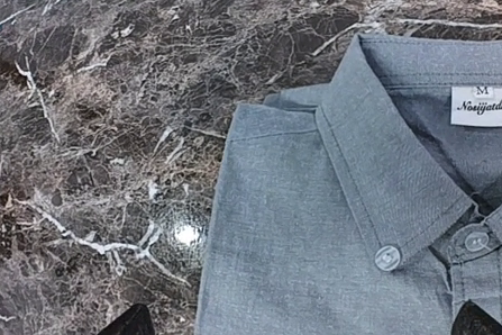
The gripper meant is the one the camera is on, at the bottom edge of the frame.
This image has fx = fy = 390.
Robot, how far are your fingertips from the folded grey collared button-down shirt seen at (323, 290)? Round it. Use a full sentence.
The gap from the gripper tips to the folded grey collared button-down shirt is around 3 inches.
